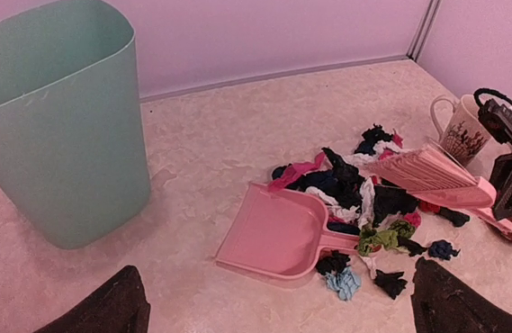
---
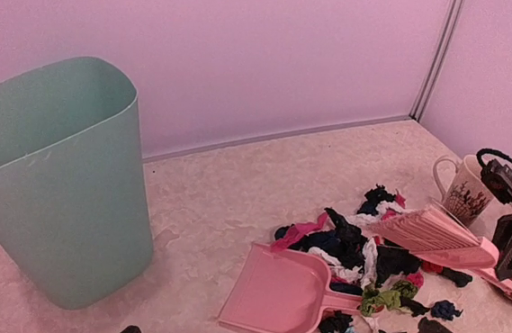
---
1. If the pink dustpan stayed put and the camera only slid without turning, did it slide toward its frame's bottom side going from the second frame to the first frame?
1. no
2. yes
2. yes
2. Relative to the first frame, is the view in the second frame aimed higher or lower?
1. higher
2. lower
1. higher
